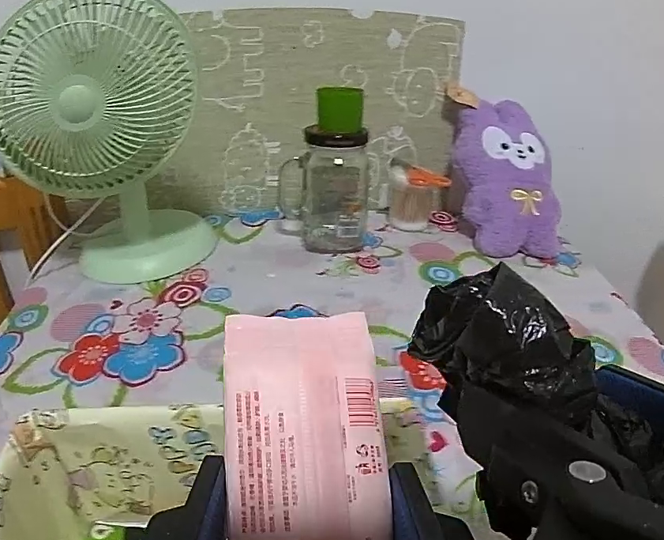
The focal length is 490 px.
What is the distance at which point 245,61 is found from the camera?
1.931 ft

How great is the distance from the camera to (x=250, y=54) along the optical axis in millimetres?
586

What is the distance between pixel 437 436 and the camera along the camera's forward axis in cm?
32.6

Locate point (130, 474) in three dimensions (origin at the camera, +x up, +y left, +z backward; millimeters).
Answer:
(-102, 103, -216)

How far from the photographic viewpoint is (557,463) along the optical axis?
0.270 feet

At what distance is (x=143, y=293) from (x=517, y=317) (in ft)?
1.496

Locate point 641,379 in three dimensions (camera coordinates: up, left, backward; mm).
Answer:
(-27, -89, -115)

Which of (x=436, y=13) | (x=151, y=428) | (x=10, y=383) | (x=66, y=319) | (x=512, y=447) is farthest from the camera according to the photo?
(x=436, y=13)

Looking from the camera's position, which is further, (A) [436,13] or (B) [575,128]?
(B) [575,128]

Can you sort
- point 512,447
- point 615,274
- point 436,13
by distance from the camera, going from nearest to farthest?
1. point 512,447
2. point 436,13
3. point 615,274

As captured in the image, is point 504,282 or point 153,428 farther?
point 153,428

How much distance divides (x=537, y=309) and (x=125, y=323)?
1.376 ft

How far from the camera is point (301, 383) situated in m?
0.117

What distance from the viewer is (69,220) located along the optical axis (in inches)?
25.45

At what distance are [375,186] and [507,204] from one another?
197mm

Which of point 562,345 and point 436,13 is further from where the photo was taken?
point 436,13

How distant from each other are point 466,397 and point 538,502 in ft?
0.116

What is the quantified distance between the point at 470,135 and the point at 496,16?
0.188m

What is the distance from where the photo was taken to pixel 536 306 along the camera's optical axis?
4.00 inches

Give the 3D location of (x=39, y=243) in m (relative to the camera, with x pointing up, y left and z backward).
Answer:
(0.053, 0.418, -0.610)

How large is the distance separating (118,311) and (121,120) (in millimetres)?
191

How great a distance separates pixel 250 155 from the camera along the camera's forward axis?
650 millimetres

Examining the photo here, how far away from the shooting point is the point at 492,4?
1.894 feet
